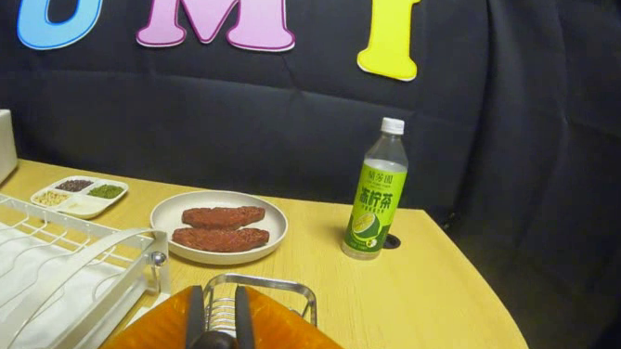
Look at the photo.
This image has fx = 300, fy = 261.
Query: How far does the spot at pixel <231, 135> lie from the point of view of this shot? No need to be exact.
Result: Depth: 0.62 m.
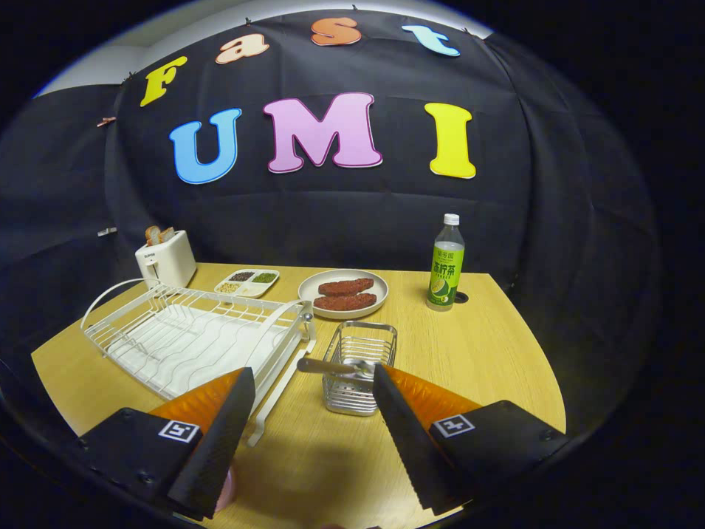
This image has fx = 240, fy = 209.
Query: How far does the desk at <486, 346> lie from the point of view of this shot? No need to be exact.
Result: Depth: 0.34 m.
